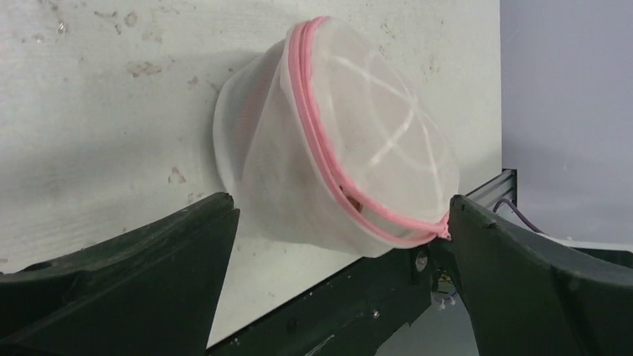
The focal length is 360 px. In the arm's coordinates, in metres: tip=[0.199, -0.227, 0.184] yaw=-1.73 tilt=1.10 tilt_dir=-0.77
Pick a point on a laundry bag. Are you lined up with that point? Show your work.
Laundry bag: at (338, 167)
Going straight down, the gripper lands at: (170, 171)
Error right in the picture ≈ 0.031 m
Error up in the picture ≈ 0.010 m
Picture right, in the arm's axes = (cos(yaw), sin(yaw)) = (cos(-1.73), sin(-1.73)) = (-0.159, -0.987)
Picture up, in the arm's axes = (-sin(yaw), cos(yaw)) = (0.987, -0.159)
Move = error right * picture right + error up * picture up = 0.031 * (-0.159, -0.987) + 0.010 * (0.987, -0.159) = (0.005, -0.032) m
New position = tip + move = (0.199, -0.227) + (0.005, -0.032) = (0.204, -0.259) m
Length of the move = sqrt(0.005^2 + (-0.032)^2) = 0.032 m
Lined up (within 0.02 m)? 0.032 >= 0.02, so no
